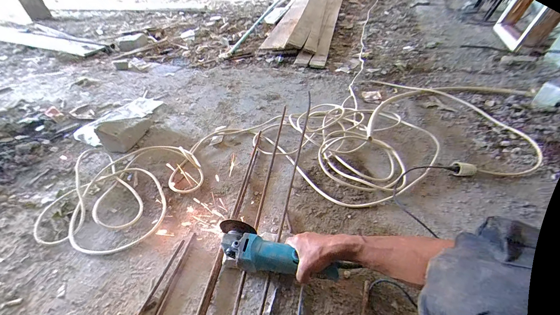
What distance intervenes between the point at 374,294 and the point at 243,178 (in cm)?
51.2

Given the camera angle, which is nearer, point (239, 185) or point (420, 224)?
point (420, 224)

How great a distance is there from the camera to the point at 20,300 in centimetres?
57.7

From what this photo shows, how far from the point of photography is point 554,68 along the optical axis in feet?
4.246

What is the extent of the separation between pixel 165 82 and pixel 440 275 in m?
1.658

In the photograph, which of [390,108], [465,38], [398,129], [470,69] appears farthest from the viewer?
[465,38]

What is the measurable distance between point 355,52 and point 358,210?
1385 mm

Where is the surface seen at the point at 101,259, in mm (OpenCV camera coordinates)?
(-482, 275, 651)

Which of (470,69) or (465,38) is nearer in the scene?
(470,69)

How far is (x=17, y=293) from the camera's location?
58.9cm

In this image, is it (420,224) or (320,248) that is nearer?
(320,248)

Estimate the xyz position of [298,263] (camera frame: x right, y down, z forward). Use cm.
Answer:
(3.7, 21.8, 49.3)

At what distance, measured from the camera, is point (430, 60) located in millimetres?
1520

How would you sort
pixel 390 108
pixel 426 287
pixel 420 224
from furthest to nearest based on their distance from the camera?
pixel 390 108 > pixel 420 224 > pixel 426 287

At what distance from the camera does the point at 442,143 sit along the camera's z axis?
3.118ft

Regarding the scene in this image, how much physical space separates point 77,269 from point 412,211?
37.20 inches

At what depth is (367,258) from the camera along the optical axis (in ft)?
1.405

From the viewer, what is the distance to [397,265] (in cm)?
40.4

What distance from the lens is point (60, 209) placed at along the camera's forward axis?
758 mm

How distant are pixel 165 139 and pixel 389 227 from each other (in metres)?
0.938

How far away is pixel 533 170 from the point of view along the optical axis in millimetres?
823

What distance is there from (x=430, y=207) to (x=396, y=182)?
0.119m

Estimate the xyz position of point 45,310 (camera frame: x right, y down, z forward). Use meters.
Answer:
(-0.547, 0.358, 0.560)
